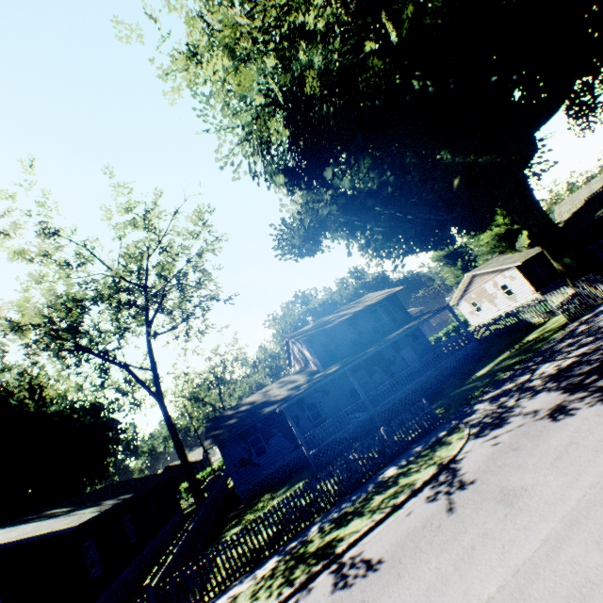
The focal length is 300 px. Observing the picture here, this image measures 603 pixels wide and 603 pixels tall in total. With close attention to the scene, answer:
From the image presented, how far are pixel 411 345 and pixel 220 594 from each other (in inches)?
887

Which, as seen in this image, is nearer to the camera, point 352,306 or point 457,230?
point 457,230

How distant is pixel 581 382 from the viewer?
966 cm

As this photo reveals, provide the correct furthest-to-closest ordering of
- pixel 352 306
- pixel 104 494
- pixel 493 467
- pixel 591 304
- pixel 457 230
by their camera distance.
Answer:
pixel 352 306
pixel 457 230
pixel 104 494
pixel 591 304
pixel 493 467

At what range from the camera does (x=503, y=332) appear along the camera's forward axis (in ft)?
83.0

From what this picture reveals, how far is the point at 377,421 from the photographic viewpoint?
19781 mm

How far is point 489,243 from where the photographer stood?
129 ft

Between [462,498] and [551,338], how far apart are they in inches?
529

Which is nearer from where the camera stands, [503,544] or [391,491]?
[503,544]

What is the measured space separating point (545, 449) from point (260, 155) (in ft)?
65.0

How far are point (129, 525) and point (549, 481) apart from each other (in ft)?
80.0

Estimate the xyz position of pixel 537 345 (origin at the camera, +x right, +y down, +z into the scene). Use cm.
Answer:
(1317, 245, 1683)

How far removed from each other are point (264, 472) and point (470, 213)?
1108 inches

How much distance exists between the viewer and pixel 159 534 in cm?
2300

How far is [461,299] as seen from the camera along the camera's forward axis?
39688 mm

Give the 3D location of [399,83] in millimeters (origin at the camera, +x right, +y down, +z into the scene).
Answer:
(6108, -13531, 18703)

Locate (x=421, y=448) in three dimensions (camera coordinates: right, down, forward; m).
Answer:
(4.74, 5.82, 11.90)

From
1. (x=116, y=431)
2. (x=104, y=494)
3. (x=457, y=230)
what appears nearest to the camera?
(x=104, y=494)

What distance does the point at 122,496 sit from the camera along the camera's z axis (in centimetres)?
1931

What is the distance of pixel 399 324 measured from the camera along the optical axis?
28297mm

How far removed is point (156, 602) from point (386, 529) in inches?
323

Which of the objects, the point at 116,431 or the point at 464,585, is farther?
the point at 116,431

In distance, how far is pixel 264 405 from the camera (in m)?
24.4
